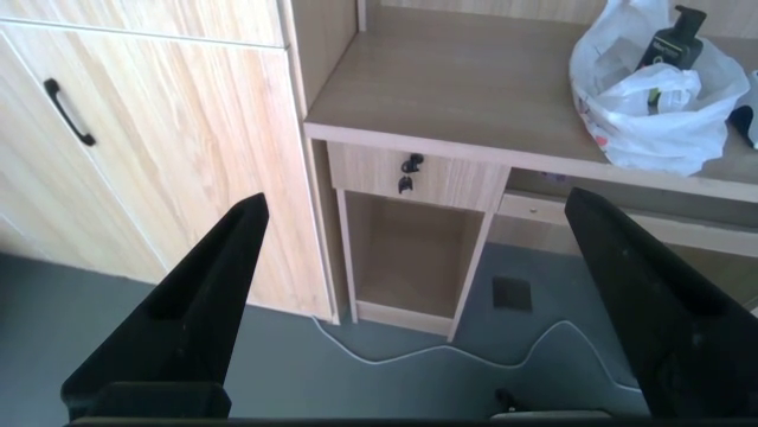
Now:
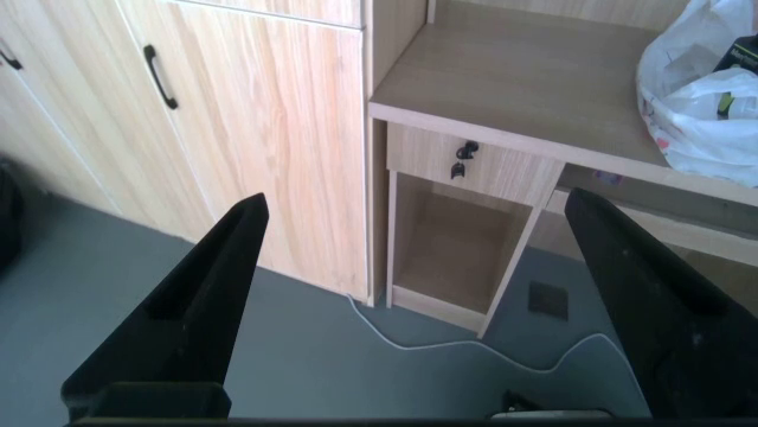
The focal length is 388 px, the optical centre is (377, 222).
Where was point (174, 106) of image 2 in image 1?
[91, 142]
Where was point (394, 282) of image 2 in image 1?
[358, 298]
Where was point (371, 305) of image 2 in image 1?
[336, 323]
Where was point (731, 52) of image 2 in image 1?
[653, 45]
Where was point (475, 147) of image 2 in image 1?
[420, 160]
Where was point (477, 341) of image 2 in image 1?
[448, 345]
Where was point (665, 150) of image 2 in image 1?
[604, 147]
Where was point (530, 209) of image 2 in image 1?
[482, 214]
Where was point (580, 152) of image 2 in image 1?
[524, 156]
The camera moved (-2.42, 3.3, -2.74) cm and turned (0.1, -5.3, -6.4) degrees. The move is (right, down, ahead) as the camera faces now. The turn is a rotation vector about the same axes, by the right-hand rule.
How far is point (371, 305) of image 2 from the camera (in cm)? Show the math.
Match in image 1: (336, 323)
Lens distortion: small
With the camera's turn undone = (336, 323) rotated by (-0.1, 5.3, 6.4) degrees = (361, 320)
Parallax in y = 320 - 305 = 15 px
Pixels from centre = 320 - 222 = 98 px
Depth = (focal length * move down - pixels from centre * move ahead) / parallax = (388 * 3.3 - 98 * (-2.74)) / 15 = (1280.4 - (-268.52)) / 15 = 1548.92 / 15 = 103.3 cm
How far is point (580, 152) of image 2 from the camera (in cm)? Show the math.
Match in image 1: (524, 156)
Lens distortion: small
With the camera's turn undone = (524, 156) rotated by (-0.1, 5.3, 6.4) degrees = (573, 174)
Parallax in y = 174 - 152 = 22 px
Pixels from centre = 174 - 222 = -48 px
Depth = (focal length * move down - pixels from centre * move ahead) / parallax = (388 * 3.3 - (-48) * (-2.74)) / 22 = (1280.4 - 131.52) / 22 = 1148.88 / 22 = 52.2 cm
